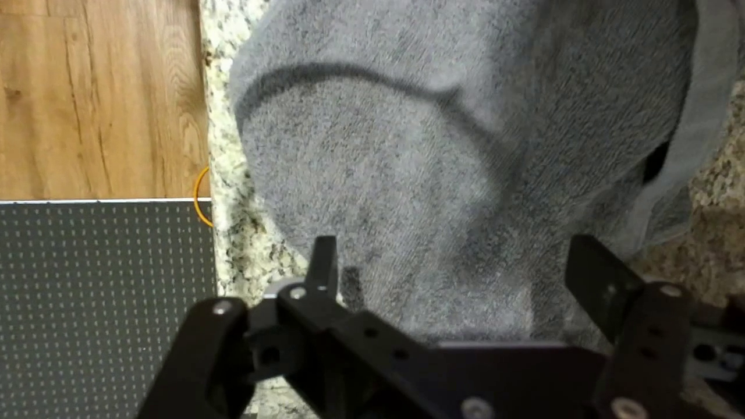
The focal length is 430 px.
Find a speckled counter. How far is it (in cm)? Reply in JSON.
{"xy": [230, 244], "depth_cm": 28.8}
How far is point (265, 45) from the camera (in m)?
0.254
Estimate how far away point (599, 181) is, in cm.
20.9
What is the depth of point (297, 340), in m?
0.114
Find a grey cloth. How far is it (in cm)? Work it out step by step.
Location: (396, 163)
Endpoints: (250, 175), (694, 175)
Size in the image = 694 - 250 = 444 px
True size ~ 23.1 cm
Distance from the camera = focal length * true size / size in the image = 430 * 23.1 / 444 = 22.4 cm
